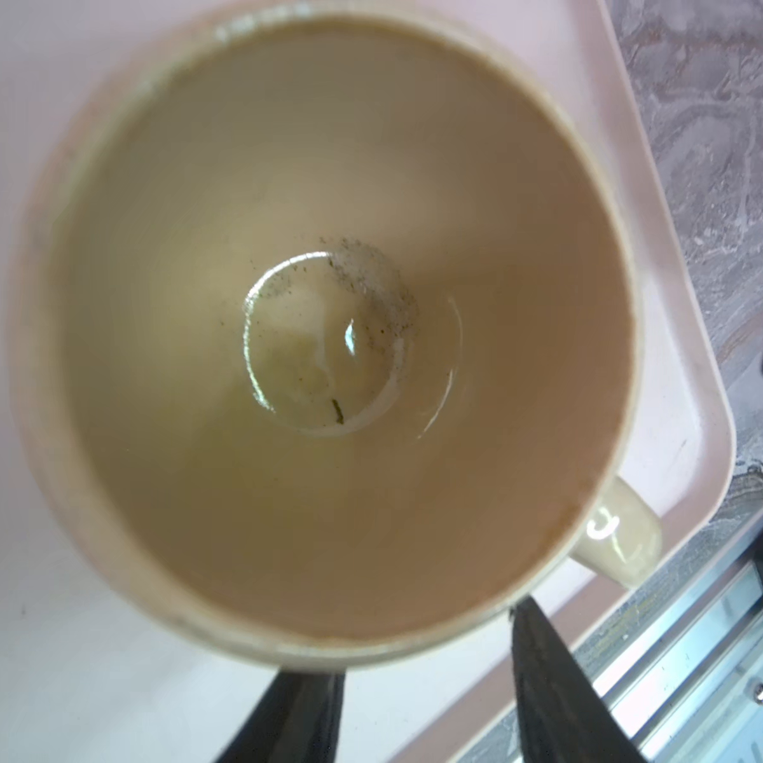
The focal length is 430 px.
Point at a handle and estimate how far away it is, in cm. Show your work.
Location: (620, 544)
Edges: (602, 575), (645, 502)
Size in pixels = sqrt((645 - 602)**2 + (575 - 502)**2) = 85 px
True size ~ 1.7 cm
Distance from the camera = focal length * true size / size in pixels = 430 * 1.7 / 85 = 8.6 cm
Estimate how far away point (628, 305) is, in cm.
7.2
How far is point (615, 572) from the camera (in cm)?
9.1
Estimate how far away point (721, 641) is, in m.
0.222
